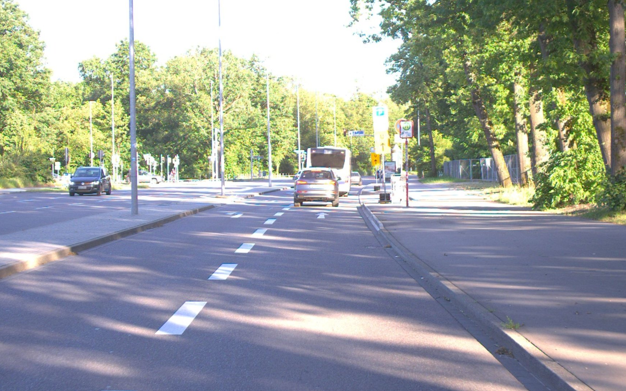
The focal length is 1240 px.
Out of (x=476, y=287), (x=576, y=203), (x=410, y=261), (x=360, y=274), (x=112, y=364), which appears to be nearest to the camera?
(x=112, y=364)

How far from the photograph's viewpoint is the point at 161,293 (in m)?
15.0

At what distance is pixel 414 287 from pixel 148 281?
3548mm

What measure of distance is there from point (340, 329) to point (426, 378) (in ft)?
9.43

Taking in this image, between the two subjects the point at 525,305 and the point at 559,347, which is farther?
the point at 525,305

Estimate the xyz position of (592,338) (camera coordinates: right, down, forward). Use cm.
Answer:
(231, 117, 1026)

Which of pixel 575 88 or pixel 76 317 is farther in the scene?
pixel 575 88

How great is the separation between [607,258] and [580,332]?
7487 millimetres

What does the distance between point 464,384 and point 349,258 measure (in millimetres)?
12070

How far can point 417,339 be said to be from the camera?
36.7 feet

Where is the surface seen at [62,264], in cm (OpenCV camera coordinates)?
(-381, 104, 1882)

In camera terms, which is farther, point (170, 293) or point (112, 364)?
point (170, 293)

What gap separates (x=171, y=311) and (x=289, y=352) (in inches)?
128

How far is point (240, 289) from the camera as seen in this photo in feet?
51.4

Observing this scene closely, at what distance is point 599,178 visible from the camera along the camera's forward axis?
3603 centimetres

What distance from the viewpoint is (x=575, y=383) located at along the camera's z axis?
841 centimetres

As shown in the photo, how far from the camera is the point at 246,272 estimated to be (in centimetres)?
1824

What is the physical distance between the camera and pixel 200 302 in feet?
46.6

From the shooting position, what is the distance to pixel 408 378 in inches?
361

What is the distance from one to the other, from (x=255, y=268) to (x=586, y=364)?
10.2 metres

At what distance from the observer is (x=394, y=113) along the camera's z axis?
49620 millimetres

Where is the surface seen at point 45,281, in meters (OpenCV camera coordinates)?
(-3.54, 1.13, 16.41)

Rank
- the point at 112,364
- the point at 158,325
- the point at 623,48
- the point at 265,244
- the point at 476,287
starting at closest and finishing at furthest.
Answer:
1. the point at 112,364
2. the point at 158,325
3. the point at 476,287
4. the point at 265,244
5. the point at 623,48
